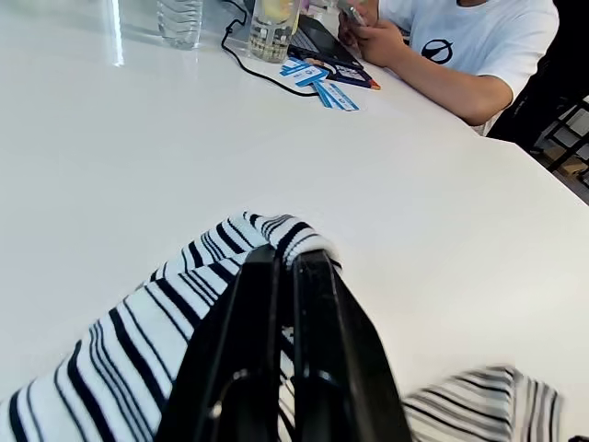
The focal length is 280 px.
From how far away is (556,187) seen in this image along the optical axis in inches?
23.89

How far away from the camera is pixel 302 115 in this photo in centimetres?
43.3

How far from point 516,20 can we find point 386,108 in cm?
43.9

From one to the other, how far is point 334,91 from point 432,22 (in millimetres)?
584

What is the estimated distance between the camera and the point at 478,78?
651 mm

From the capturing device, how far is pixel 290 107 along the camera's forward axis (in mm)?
437

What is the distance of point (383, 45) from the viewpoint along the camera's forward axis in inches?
27.72

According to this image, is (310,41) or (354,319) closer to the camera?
(354,319)

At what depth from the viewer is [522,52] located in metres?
0.64

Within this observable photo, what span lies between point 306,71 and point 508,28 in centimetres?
54.2

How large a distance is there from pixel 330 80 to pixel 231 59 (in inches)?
7.95

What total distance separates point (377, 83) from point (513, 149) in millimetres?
367

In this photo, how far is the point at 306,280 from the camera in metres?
0.07

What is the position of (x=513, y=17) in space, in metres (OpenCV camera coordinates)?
(0.523, -0.528, 0.659)

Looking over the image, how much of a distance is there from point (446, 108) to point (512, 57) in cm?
17.7

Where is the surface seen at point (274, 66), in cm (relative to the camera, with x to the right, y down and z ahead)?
(-4.0, -31.1, 51.1)

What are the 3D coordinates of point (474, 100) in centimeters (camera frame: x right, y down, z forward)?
(41.2, -31.5, 64.6)

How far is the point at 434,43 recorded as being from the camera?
829mm

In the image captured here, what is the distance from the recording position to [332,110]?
477mm
